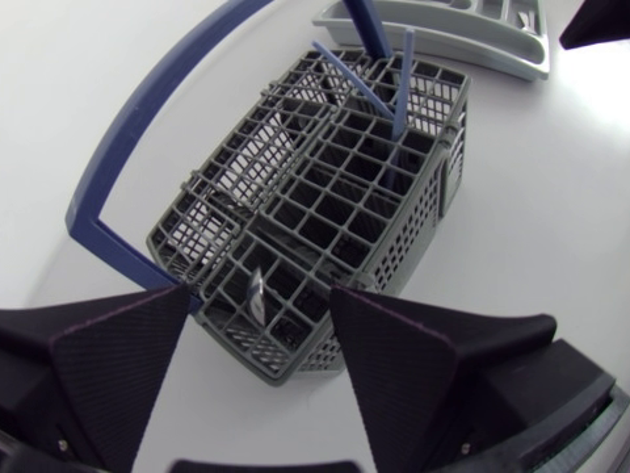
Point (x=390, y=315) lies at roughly 6.8 cm from the camera.
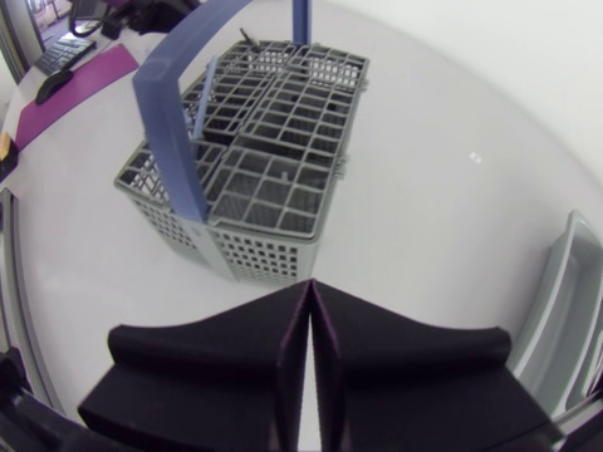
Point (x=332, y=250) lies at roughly 27.9 cm from the camera.
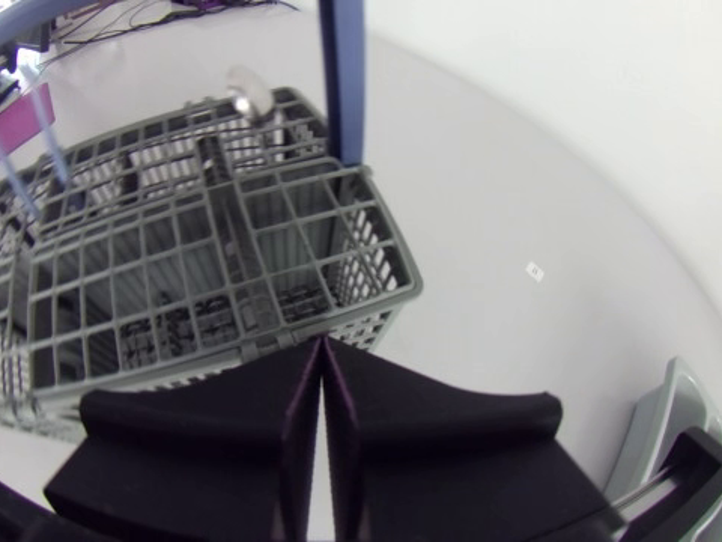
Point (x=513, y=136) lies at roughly 41.0 cm from the camera.
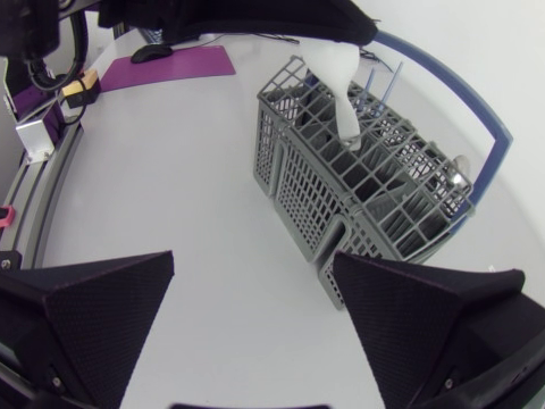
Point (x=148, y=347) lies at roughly 19.4 cm from the camera.
